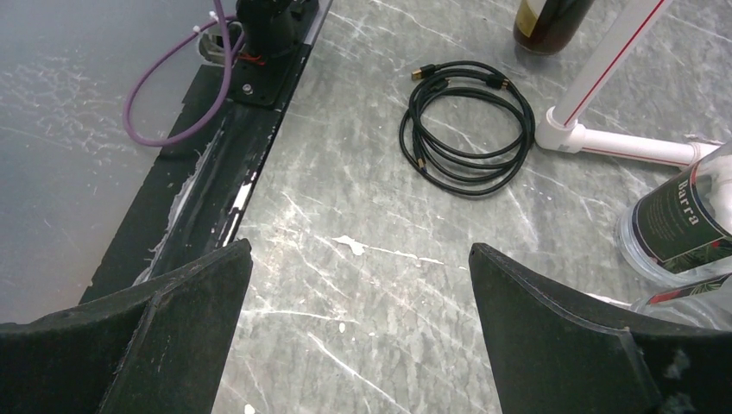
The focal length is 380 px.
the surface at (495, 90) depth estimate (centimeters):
47.7
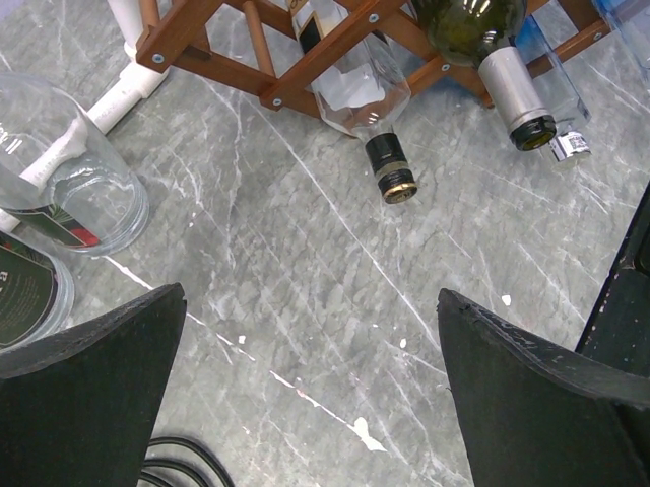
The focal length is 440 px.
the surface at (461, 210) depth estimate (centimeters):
43.5
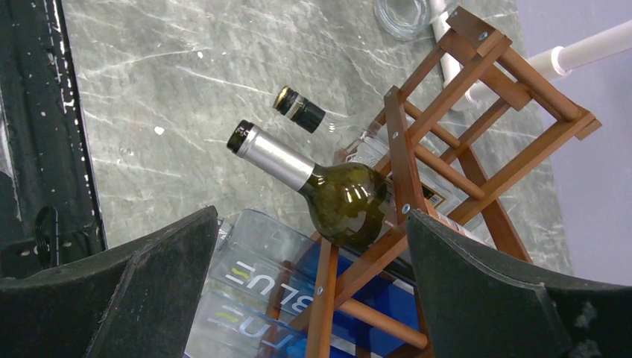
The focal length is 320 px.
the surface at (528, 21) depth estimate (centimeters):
58.4
